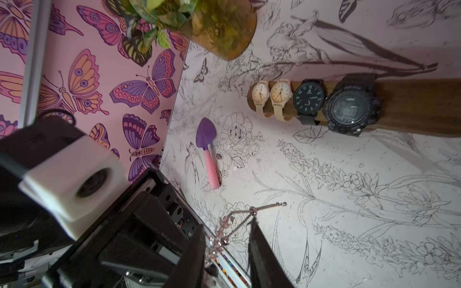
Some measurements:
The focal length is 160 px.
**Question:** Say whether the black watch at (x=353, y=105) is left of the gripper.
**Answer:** no

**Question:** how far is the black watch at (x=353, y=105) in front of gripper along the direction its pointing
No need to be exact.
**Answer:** approx. 0.12 meters

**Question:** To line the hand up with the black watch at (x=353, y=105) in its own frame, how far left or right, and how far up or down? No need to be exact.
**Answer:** right 0.14 meters / up 0.04 meters

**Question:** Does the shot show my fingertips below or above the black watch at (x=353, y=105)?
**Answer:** below

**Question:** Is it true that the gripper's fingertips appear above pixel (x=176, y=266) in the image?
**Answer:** yes

